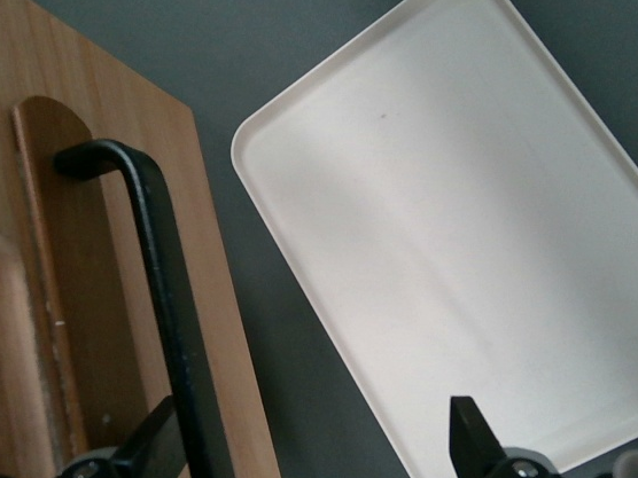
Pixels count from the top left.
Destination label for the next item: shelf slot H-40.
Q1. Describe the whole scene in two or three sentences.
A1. A white rectangular tray with rounded corners lies at an angle on a dark grey surface. To its left is a wooden object with a black bar handle fixed over a raised wooden plate. Black parts of the gripper show along the bottom edge.

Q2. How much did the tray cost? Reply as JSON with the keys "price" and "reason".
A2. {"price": null, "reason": "The photo can't show what the tray cost, so I can't tell."}

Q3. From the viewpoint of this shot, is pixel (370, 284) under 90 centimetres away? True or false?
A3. true

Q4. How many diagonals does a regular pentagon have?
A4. A regular pentagon has five diagonals.

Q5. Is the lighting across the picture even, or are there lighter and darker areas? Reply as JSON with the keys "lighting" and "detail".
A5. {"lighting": "uneven", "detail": "There are lighter and darker areas, with soft shadows in places."}

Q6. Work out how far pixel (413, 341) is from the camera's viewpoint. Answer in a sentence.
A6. That's 36.3 centimetres.

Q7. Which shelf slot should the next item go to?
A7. The next item should go to shelf slot H-40.

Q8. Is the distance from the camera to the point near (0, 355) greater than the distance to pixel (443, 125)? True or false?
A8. false

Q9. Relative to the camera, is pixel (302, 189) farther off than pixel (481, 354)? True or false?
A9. true

